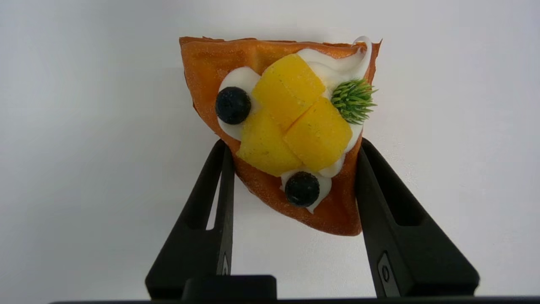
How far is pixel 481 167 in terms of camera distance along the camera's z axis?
0.17 m

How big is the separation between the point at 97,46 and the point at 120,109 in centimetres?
4.1

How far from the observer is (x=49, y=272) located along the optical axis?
0.17m

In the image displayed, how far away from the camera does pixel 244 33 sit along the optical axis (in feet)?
0.55

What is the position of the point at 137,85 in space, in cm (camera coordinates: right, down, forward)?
(-8.5, -4.4, 16.8)

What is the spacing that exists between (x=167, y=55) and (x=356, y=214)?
143 mm

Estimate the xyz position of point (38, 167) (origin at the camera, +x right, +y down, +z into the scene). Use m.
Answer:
(-0.150, 0.007, 0.172)

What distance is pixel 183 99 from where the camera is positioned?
0.553 feet

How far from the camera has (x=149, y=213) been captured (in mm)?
172

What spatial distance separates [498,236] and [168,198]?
21.0cm

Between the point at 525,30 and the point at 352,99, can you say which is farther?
the point at 525,30

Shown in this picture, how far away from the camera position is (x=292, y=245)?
0.17 m

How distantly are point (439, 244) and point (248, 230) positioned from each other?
4.56 inches

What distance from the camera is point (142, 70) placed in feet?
0.55

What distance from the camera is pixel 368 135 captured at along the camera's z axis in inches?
6.63

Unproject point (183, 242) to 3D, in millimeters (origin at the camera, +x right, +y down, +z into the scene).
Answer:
(-27, 26, 80)

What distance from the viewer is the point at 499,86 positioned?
6.59 inches

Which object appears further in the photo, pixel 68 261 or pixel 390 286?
pixel 68 261

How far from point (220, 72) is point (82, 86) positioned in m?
0.11

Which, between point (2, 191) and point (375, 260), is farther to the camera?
point (2, 191)

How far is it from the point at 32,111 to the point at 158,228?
4.26 inches
